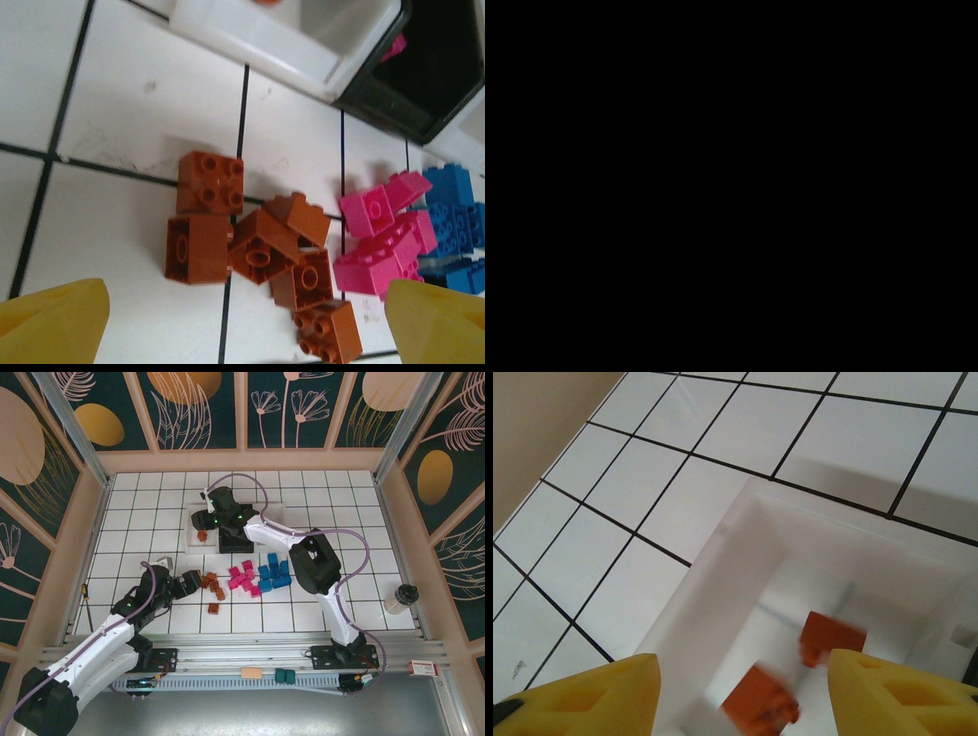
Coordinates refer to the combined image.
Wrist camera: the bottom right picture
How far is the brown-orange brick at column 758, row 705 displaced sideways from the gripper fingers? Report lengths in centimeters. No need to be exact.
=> Right by 1 centimeter
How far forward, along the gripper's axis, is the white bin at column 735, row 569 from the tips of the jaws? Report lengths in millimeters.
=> Approximately 83 millimeters
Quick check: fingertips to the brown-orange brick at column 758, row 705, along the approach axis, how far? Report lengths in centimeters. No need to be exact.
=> Approximately 4 centimeters
